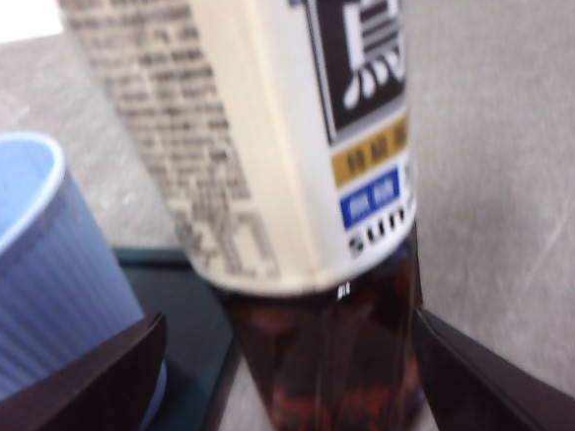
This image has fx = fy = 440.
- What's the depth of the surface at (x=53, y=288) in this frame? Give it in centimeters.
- 12.5 cm
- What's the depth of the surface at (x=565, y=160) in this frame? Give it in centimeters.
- 25.2 cm
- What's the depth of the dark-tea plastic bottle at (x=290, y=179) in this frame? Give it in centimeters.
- 8.3 cm
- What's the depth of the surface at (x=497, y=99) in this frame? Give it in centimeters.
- 31.0 cm
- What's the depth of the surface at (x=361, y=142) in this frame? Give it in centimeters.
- 8.7 cm
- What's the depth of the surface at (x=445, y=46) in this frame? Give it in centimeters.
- 38.5 cm
